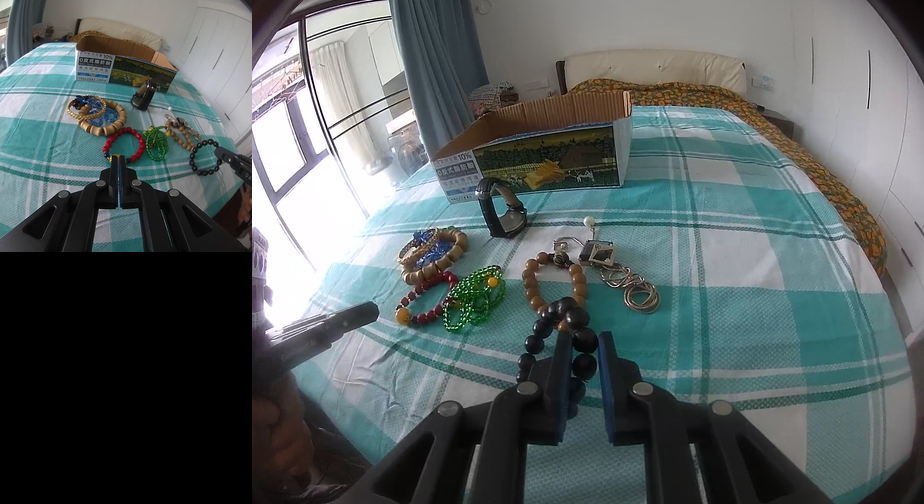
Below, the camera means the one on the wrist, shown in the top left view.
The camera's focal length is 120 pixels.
point-to-point distance the bed at (20, 120)–the black-strapped wristwatch at (144, 97) (cm): 23.4
the black-strapped wristwatch at (144, 97) distance from viewpoint (cm): 22.6
extra camera distance the open cardboard box at (124, 64) compared to the spot at (151, 161) (cm): 7.9
lens-to-bed at (20, 120) distance (cm): 14.6
the spot at (125, 210) camera distance (cm): 11.9
depth of the spot at (37, 135) (cm): 14.5
